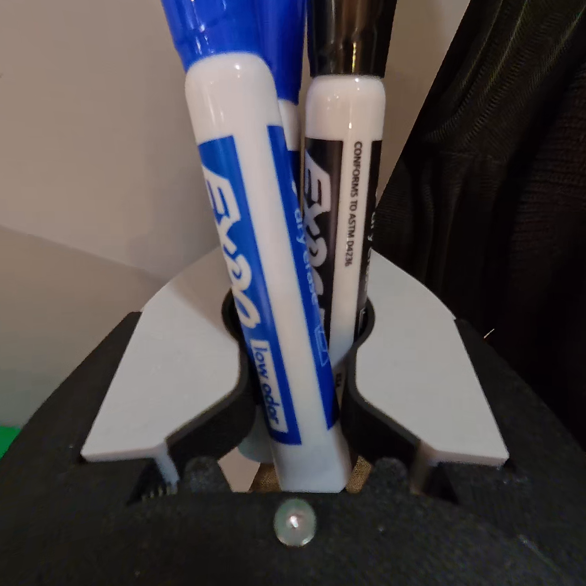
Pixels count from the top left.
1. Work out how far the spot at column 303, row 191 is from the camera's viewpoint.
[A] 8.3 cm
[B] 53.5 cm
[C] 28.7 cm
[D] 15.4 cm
[A]
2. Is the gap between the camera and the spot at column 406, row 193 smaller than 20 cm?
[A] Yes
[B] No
[B]
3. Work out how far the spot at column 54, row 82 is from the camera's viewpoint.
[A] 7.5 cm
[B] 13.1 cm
[B]
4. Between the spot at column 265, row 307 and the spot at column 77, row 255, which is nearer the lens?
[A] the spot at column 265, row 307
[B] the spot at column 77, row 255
[A]
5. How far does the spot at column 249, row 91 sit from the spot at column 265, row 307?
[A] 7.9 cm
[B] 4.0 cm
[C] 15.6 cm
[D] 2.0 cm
[B]
